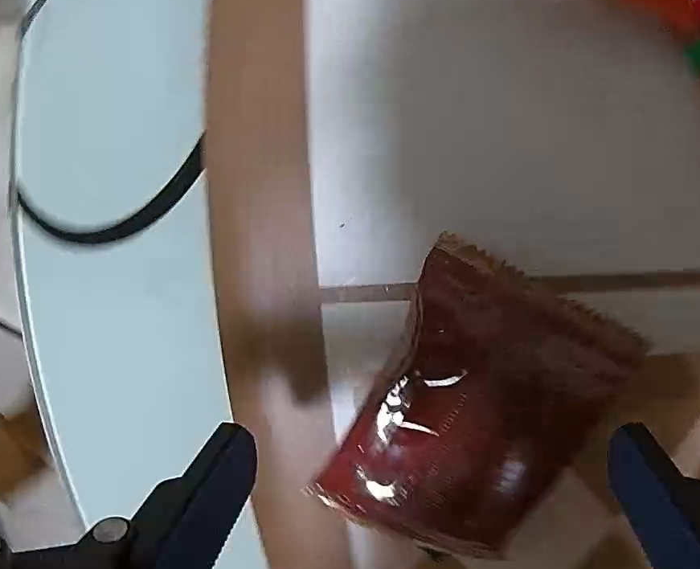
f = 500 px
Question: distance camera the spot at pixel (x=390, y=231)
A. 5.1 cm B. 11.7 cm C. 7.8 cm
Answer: B

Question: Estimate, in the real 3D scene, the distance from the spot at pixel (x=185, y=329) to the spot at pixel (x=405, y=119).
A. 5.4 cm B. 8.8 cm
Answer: B

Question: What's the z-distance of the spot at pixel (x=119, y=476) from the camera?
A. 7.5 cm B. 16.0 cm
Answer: B

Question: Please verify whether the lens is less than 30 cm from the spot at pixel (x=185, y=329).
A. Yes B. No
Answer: A

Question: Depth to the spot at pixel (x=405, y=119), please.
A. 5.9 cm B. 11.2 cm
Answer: B

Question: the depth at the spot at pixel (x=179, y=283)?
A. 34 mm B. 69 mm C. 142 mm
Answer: C

